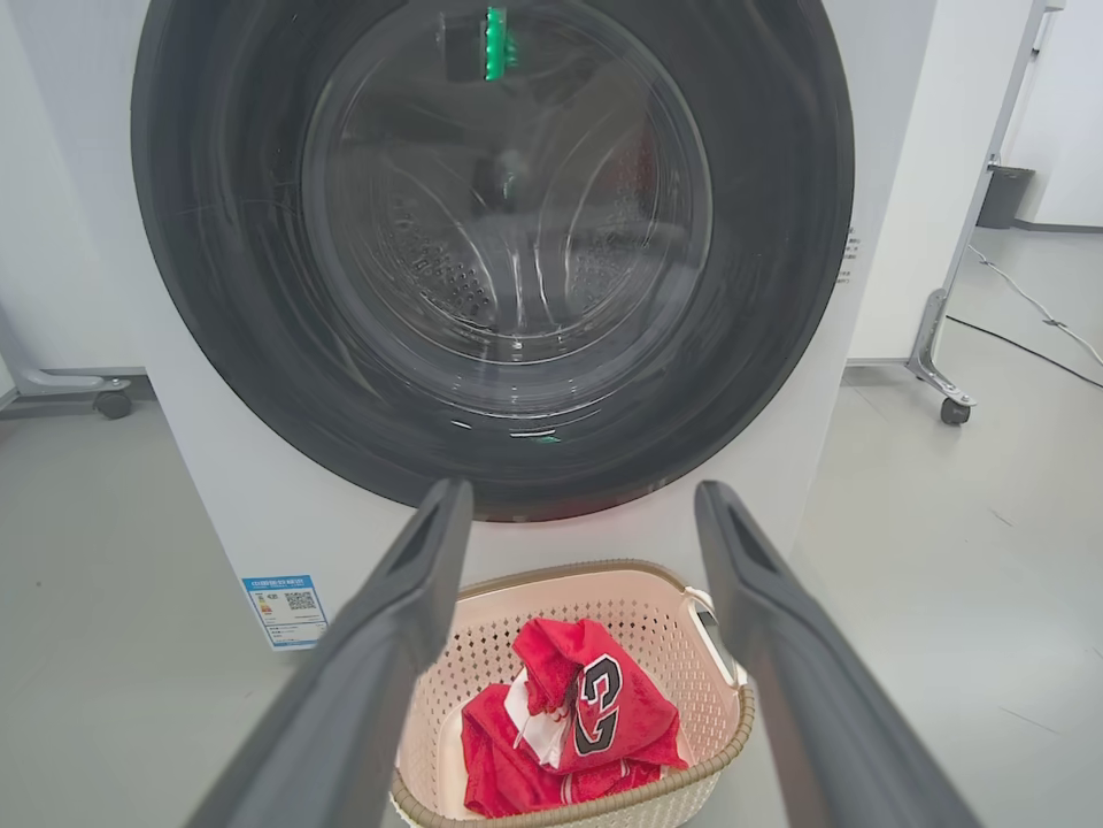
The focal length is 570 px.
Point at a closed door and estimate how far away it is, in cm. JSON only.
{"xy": [777, 231], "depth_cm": 39.0}
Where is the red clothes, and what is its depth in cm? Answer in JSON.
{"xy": [547, 748], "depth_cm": 45.9}
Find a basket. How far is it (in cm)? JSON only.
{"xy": [572, 577], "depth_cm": 55.2}
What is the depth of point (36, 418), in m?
1.037
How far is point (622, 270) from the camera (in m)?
0.461
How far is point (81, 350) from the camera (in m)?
0.976
